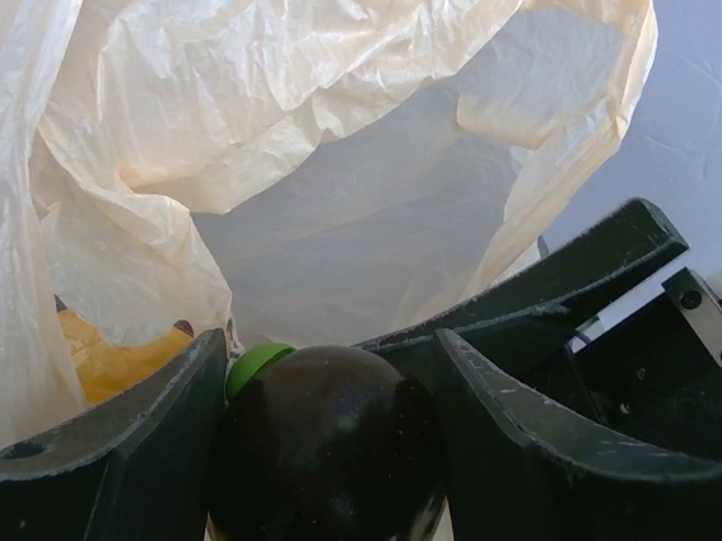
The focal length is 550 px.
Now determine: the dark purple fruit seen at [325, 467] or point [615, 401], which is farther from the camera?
point [615, 401]

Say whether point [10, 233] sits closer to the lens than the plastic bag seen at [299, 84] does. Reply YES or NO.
YES

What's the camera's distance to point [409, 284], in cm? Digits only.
41.0

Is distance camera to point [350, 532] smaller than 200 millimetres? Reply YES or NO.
YES

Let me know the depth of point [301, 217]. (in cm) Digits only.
40.2

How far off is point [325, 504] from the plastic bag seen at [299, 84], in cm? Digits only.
14.0

